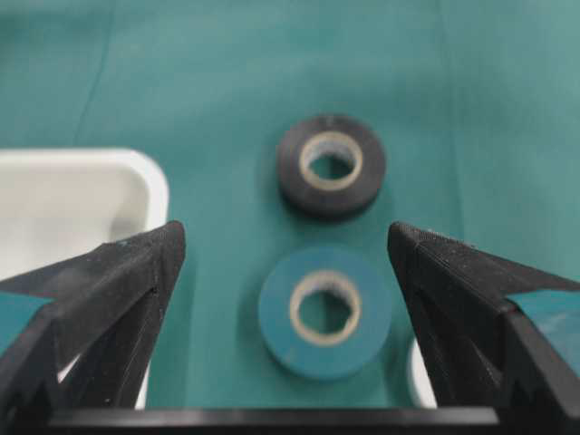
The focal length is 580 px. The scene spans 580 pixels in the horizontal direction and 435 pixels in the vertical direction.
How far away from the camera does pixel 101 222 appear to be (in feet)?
1.16

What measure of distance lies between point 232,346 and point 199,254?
0.06m

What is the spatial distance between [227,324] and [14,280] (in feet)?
0.74

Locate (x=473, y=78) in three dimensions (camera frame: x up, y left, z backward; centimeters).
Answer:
(9.4, -13.4, -39.8)

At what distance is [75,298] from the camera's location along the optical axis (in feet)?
0.33

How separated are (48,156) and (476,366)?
278 millimetres

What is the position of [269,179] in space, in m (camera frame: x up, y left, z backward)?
(0.022, 0.006, -0.367)

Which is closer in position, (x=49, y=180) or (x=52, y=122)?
(x=49, y=180)

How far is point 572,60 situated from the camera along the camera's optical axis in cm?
40.3

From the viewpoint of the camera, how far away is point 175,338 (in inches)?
12.72

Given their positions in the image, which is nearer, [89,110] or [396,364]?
[396,364]

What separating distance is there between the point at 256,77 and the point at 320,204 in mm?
118

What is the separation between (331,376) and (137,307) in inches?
7.02

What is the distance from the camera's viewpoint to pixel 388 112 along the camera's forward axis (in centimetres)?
38.7

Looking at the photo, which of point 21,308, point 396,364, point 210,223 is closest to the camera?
point 21,308

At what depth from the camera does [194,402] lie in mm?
308

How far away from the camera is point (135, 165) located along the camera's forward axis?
32.6 cm

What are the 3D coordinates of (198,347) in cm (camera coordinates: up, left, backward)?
(-7.4, 4.5, -32.0)

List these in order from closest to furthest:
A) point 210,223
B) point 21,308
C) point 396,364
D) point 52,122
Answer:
1. point 21,308
2. point 396,364
3. point 210,223
4. point 52,122

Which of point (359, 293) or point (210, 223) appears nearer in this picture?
point (359, 293)

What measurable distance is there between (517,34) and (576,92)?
0.200 feet

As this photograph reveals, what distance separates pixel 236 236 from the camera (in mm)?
350

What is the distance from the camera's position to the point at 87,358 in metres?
0.13
